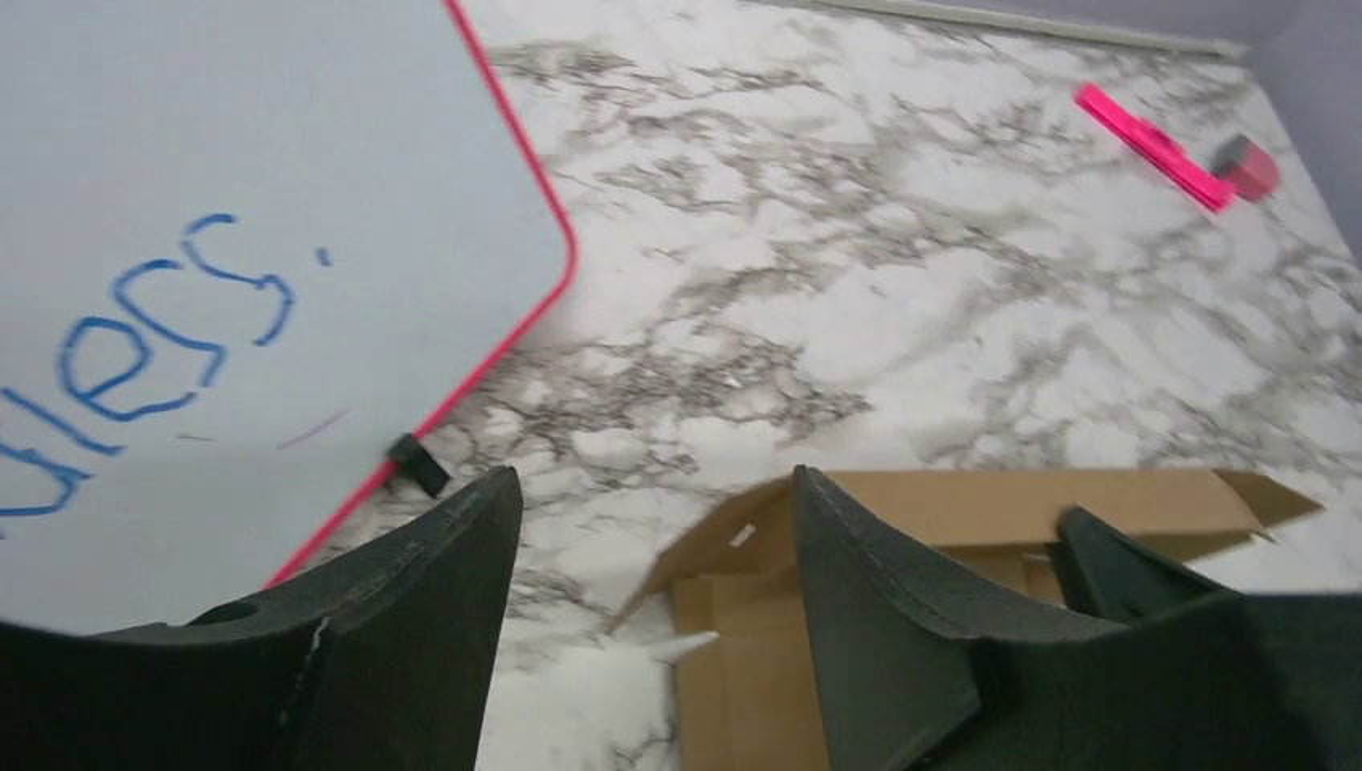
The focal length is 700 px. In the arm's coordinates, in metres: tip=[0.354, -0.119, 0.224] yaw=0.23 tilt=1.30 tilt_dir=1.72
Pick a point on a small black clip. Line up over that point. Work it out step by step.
Small black clip: at (418, 466)
Spot straight below the gripper: (548, 603)
Error right in the picture ≈ -0.065 m
Error up in the picture ≈ 0.051 m
Picture right, in the arm's axes = (cos(yaw), sin(yaw)) = (cos(0.23), sin(0.23)) = (0.974, 0.228)
Picture up, in the arm's axes = (-sin(yaw), cos(yaw)) = (-0.228, 0.974)
Move = error right · picture right + error up · picture up = -0.065 · (0.974, 0.228) + 0.051 · (-0.228, 0.974) = (-0.075, 0.035) m
Goal = tip + move = (0.354, -0.119) + (-0.075, 0.035) = (0.279, -0.084) m
Distance to move = √((-0.075)² + 0.035²) = 0.083 m
Lined up before the move (within 0.02 m)? 0.083 ≥ 0.02, so no
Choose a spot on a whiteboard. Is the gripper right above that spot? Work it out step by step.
Whiteboard: at (286, 240)
Spot straight below the gripper: (548, 603)
Error right in the picture ≈ -0.115 m
Error up in the picture ≈ 0.110 m
Picture right, in the arm's axes = (cos(yaw), sin(yaw)) = (cos(0.23), sin(0.23)) = (0.974, 0.228)
Picture up, in the arm's axes = (-sin(yaw), cos(yaw)) = (-0.228, 0.974)
Move = error right · picture right + error up · picture up = -0.115 · (0.974, 0.228) + 0.110 · (-0.228, 0.974) = (-0.137, 0.081) m
Goal = tip + move = (0.354, -0.119) + (-0.137, 0.081) = (0.217, -0.038) m
Distance to move = √((-0.137)² + 0.081²) = 0.159 m
Lined up (within 0.02 m)? 0.159 ≥ 0.02, so no
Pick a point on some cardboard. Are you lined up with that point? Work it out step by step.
Cardboard: at (1194, 509)
Spot straight below the gripper: (548, 603)
Error right in the picture ≈ 0.246 m
Error up in the picture ≈ 0.027 m
Picture right, in the arm's axes = (cos(yaw), sin(yaw)) = (cos(0.23), sin(0.23)) = (0.974, 0.228)
Picture up, in the arm's axes = (-sin(yaw), cos(yaw)) = (-0.228, 0.974)
Move = error right · picture right + error up · picture up = 0.246 · (0.974, 0.228) + 0.027 · (-0.228, 0.974) = (0.233, 0.082) m
Goal = tip + move = (0.354, -0.119) + (0.233, 0.082) = (0.587, -0.037) m
Distance to move = √(0.233² + 0.082²) = 0.247 m
Lined up (within 0.02 m)? 0.247 ≥ 0.02, so no
